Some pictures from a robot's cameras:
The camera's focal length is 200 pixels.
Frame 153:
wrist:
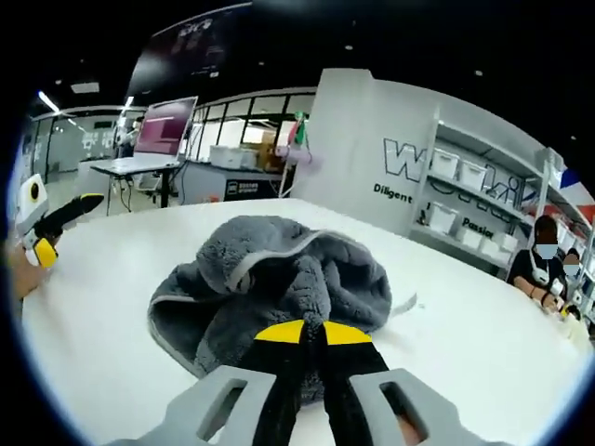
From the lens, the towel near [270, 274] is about 0.18 m away.
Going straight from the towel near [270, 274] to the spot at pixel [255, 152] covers 2.71 m.
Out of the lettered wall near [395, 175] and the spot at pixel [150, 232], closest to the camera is the spot at pixel [150, 232].
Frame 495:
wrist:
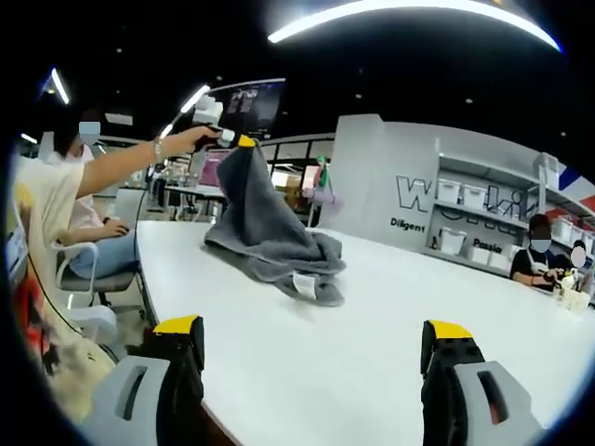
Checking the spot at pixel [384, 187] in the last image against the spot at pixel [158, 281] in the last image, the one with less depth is the spot at pixel [158, 281] in the last image.
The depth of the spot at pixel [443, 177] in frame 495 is 2.19 m.
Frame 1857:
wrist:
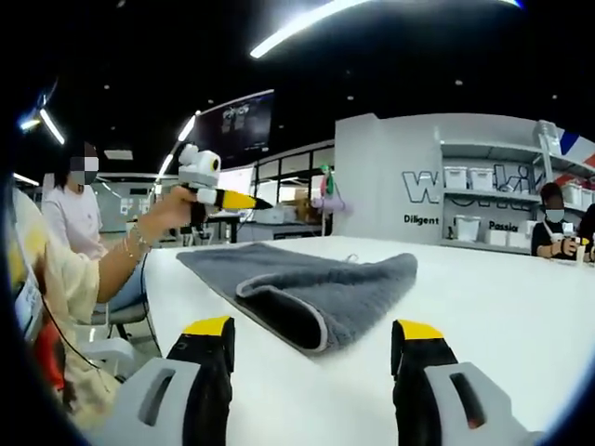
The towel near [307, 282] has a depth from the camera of 0.31 m.
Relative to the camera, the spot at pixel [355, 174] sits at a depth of 2.91 m.
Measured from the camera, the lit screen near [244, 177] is 0.94 m away.
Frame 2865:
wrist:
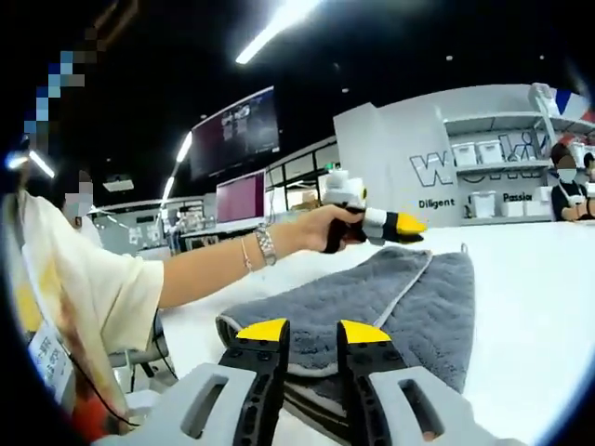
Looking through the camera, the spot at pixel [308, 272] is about 0.45 m away.
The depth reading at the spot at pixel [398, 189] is 2.58 m.
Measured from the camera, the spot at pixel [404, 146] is 2.41 m away.
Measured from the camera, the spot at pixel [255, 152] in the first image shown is 2.53 m away.
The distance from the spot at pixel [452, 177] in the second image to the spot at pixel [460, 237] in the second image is 0.91 m.
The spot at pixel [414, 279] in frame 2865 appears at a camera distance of 0.22 m.
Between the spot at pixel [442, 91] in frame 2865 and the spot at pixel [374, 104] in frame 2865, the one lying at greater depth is the spot at pixel [374, 104] in frame 2865.
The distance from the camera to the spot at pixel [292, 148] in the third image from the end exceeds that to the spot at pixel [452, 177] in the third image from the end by 2.44 m.
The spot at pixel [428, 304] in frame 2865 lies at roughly 0.17 m from the camera.
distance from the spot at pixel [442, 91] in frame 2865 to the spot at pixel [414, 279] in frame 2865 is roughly 3.22 m
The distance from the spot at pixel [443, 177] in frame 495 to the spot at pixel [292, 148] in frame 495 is 3.55 m.
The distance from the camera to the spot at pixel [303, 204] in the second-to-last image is 3.18 m.
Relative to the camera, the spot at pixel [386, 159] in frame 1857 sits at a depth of 2.67 m.
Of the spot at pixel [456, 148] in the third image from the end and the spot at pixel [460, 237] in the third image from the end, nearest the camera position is the spot at pixel [460, 237] in the third image from the end.
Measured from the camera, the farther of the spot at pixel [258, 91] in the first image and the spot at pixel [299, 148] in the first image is the spot at pixel [258, 91] in the first image.
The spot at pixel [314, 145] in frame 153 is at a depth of 2.58 m.
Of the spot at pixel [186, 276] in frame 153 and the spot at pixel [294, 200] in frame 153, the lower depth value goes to the spot at pixel [186, 276] in frame 153.
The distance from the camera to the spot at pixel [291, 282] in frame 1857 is 0.30 m.
